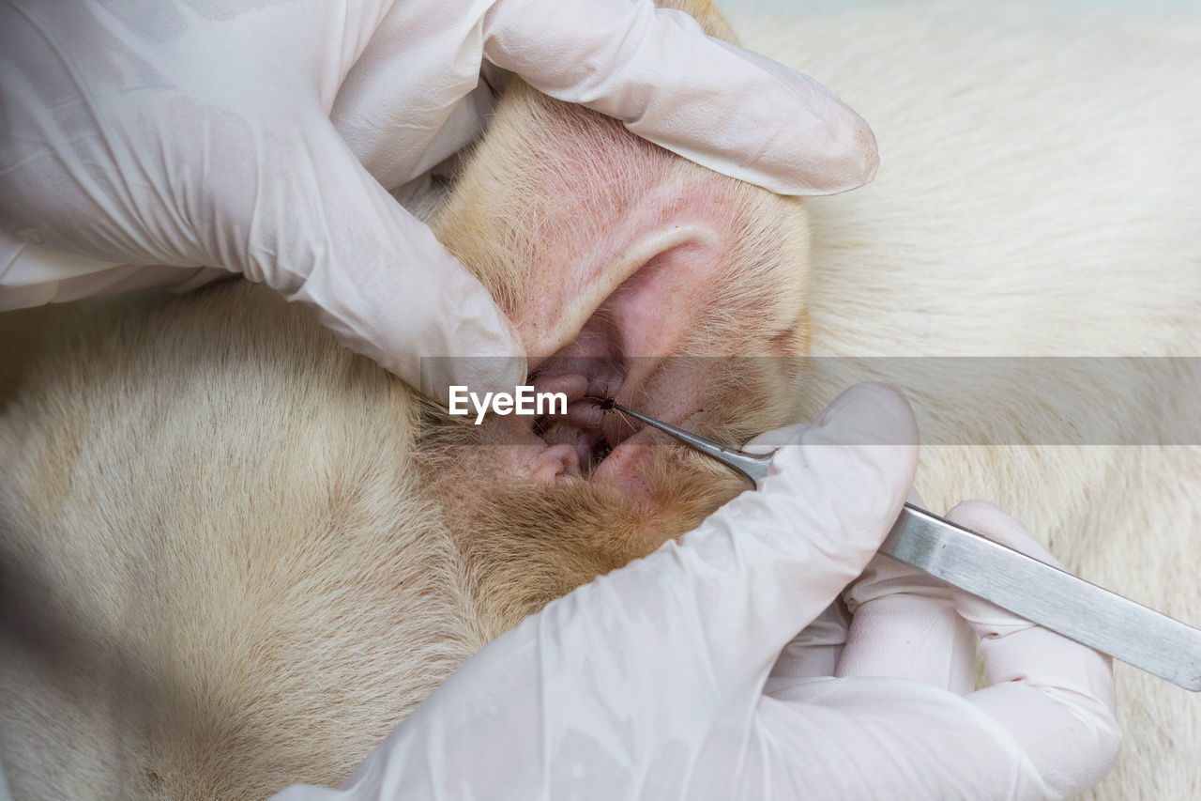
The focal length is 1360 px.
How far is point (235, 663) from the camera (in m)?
0.248
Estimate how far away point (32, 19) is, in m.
0.233
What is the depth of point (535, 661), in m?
0.237
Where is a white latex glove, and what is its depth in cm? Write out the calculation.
Position in the image: (720, 643)
Opposite edges: (281, 793), (1098, 655)
Span in pixels = sqrt((1098 - 281)**2 + (793 - 655)**2) = 829 px
Actual span ~ 14.5 cm
Distance from the camera = focal length * actual span / span in pixels = 1360 * 14.5 / 829 = 23.8 cm
